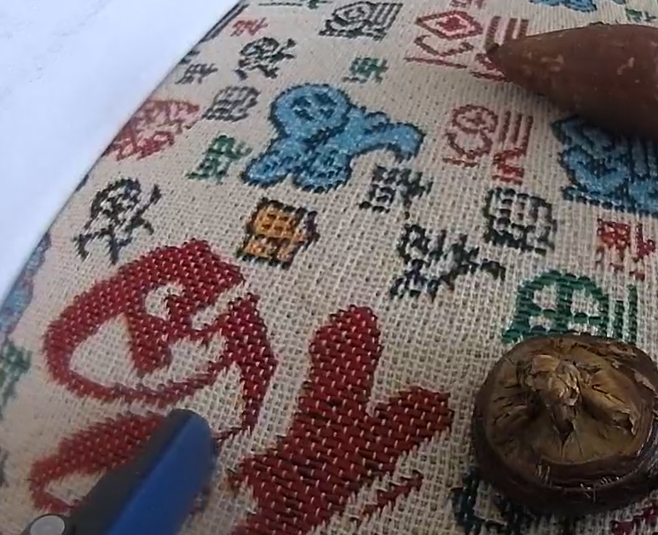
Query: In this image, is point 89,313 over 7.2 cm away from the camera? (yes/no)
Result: Yes.
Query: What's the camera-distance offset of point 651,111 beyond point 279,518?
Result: Something like 3.1 cm.
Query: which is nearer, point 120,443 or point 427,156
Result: Pretty sure it's point 120,443.
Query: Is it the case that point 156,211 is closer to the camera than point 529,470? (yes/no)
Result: No.
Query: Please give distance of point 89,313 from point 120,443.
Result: Straight line: 4.3 cm.
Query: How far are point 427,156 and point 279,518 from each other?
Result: Just about 11.4 cm.
